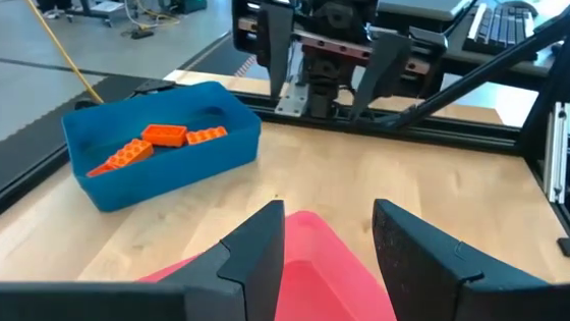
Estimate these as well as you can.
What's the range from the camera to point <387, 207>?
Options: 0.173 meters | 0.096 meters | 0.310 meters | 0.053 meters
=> 0.096 meters
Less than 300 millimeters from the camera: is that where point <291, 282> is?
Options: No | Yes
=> No
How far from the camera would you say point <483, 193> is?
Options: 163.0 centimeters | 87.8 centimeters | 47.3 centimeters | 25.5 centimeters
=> 47.3 centimeters
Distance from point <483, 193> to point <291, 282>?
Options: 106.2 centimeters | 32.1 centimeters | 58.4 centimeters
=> 32.1 centimeters
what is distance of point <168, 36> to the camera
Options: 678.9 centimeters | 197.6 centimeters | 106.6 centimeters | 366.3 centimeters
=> 366.3 centimeters
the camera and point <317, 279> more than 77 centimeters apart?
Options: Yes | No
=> No
